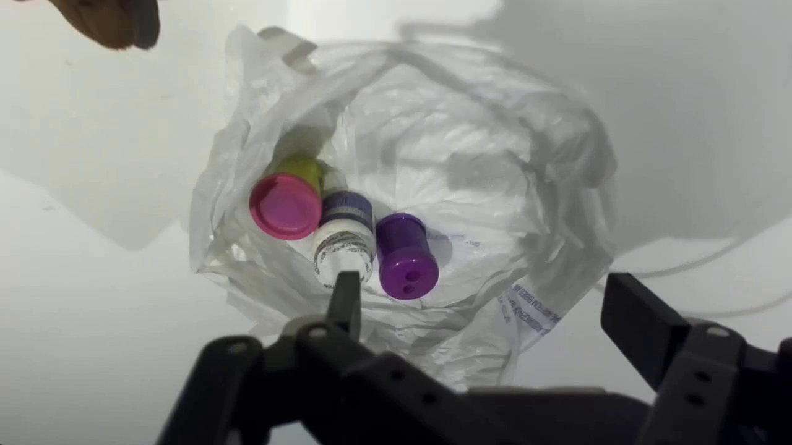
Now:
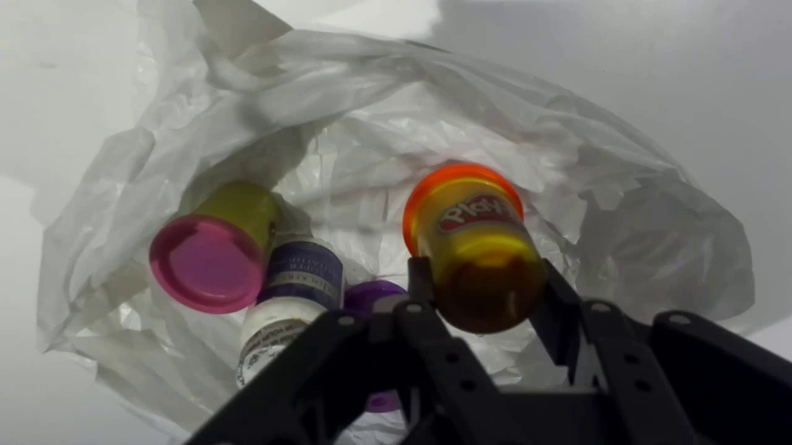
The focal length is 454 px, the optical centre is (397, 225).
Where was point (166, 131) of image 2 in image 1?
[256, 118]
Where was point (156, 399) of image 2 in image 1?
[264, 300]
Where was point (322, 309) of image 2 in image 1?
[362, 225]
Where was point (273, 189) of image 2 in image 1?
[318, 157]
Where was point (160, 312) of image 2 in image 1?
[256, 248]
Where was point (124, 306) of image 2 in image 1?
[234, 246]
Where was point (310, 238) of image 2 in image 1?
[347, 189]
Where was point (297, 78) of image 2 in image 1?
[327, 74]
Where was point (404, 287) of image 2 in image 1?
[415, 214]
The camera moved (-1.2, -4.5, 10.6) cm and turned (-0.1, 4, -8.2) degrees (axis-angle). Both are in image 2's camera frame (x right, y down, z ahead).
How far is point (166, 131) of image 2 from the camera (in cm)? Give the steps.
Same point in image 1: (256, 118)
Lens distortion: small
Corrected for the turn = (256, 118) rotated by (0.1, -4, 8.2) degrees = (238, 93)
Parallax in x = 238 - 166 = 72 px
Pixels from centre = 238 - 397 = -159 px
Depth = (focal length · move right - pixels from centre · move ahead) / parallax = (454 · (-1.2) - (-159) · 10.6) / 72 = (-544.8 - (-1685.4)) / 72 = 1140.6 / 72 = 15.8 cm
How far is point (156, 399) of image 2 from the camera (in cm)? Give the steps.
Same point in image 1: (264, 300)
Lens distortion: small
Corrected for the turn = (264, 300) rotated by (0.1, -4, 8.2) degrees = (219, 278)
Parallax in y = 278 - 399 = -121 px
Pixels from centre = 278 - 225 = 53 px
Depth = (focal length · move down - pixels from centre · move ahead) / parallax = (454 · (-4.5) - 53 · 10.6) / (-121) = (-2043 - 561.8) / (-121) = -2604.8 / (-121) = 21.5 cm
